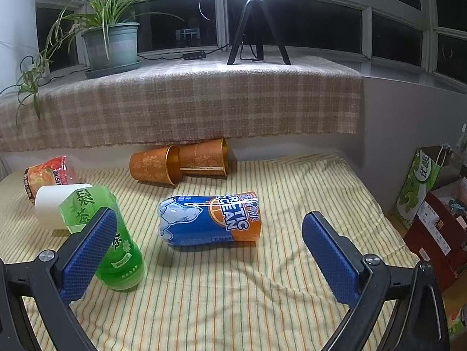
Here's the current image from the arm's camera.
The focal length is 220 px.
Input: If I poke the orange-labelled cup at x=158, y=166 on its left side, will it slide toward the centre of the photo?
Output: yes
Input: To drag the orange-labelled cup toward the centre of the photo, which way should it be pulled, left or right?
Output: right
